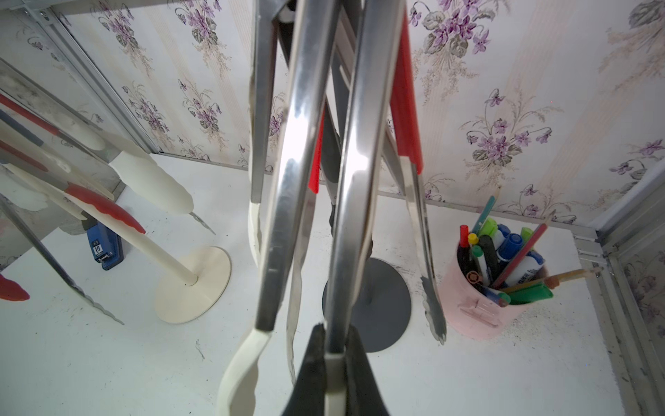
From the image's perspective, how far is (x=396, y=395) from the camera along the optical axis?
296 millimetres

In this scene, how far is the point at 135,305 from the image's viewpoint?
1.389 ft

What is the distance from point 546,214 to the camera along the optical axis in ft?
1.49

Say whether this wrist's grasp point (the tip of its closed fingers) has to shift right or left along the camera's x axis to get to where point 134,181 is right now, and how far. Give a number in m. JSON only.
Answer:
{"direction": "left", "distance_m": 0.215}

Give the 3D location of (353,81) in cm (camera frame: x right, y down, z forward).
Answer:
(0.6, -3.6, 7.2)

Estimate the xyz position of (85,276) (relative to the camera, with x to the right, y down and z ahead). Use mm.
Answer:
(-517, 134, 483)

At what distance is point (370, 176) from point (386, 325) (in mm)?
326

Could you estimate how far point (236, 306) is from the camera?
398 mm

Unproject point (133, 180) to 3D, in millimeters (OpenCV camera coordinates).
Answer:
(-215, -26, 249)

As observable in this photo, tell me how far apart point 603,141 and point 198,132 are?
2.793 ft

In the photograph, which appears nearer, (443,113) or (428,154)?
(443,113)

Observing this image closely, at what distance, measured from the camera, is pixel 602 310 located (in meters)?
0.34

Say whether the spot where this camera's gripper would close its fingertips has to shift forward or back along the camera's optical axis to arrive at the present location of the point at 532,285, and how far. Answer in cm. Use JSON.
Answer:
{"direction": "forward", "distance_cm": 14.4}

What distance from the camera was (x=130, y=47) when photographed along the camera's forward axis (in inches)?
21.23

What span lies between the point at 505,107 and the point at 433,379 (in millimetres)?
389

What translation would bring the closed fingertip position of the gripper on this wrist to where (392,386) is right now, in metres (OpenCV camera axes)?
(0.075, 0.166, 0.207)

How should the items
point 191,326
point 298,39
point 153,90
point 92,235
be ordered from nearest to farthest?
point 298,39
point 191,326
point 92,235
point 153,90

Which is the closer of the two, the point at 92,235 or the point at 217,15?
the point at 217,15

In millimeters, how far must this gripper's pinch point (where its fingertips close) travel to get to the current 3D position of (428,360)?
291

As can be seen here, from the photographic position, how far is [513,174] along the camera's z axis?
43.0 centimetres

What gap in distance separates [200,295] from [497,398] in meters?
0.46

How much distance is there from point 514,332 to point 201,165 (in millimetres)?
780

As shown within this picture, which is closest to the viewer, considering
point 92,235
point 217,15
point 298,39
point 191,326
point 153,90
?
point 298,39

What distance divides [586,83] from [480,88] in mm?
123

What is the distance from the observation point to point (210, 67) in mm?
506

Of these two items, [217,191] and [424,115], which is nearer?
[424,115]

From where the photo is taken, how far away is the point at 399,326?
0.34 metres
